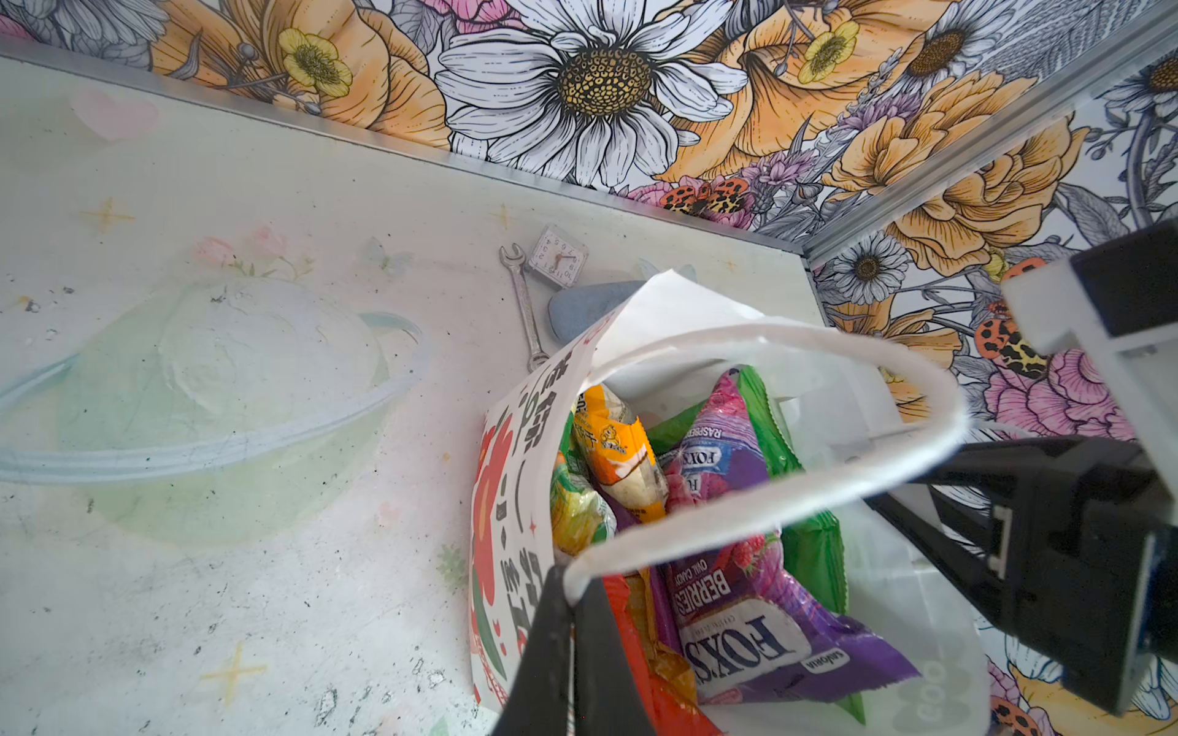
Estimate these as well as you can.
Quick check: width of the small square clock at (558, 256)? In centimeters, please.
about 5.6 cm
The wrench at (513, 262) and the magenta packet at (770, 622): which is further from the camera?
the wrench
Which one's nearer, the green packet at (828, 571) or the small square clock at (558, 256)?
the green packet
